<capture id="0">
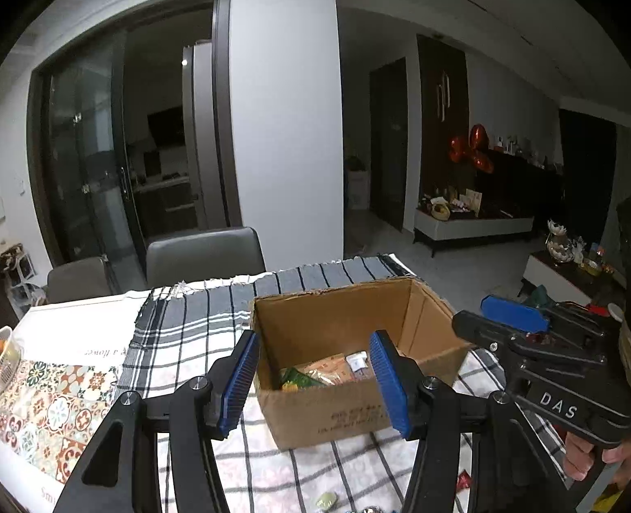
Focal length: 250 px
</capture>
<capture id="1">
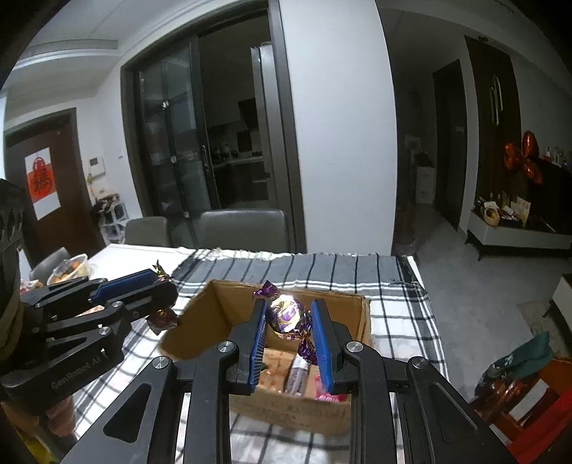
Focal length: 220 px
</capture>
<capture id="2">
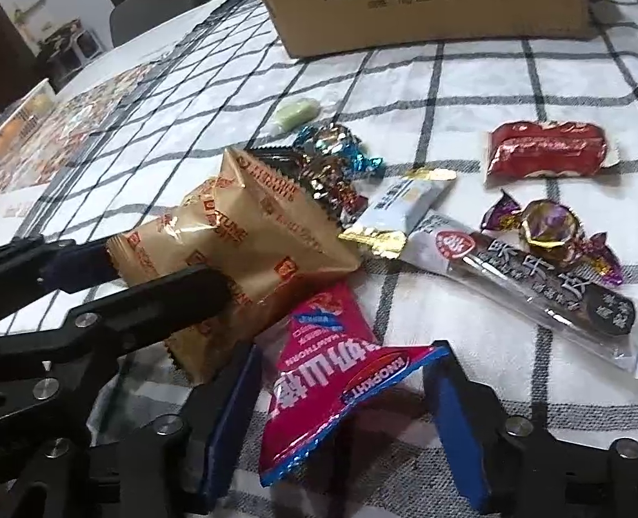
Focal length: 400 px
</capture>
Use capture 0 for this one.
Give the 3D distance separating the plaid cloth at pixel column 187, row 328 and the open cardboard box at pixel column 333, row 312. 0.33 m
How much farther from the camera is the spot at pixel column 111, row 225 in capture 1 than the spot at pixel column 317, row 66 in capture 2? 1.40 m
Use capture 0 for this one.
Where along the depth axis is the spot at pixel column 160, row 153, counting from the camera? 2.85 m
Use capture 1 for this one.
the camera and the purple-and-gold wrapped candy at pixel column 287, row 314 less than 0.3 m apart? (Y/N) Y
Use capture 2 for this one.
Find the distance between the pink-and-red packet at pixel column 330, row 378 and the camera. 0.10 m
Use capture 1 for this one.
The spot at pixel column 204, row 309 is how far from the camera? 0.30 m
